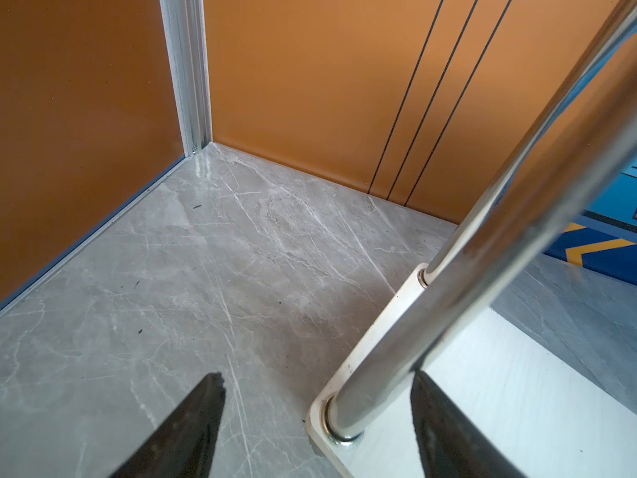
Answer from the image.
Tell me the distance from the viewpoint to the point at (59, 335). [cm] 23.9 cm
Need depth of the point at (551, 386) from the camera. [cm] 23.7 cm
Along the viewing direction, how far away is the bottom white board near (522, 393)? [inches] 8.7 in
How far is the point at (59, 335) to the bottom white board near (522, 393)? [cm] 40.2 cm
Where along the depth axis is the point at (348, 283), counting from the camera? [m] 0.342 m
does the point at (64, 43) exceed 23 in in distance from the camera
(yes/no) no
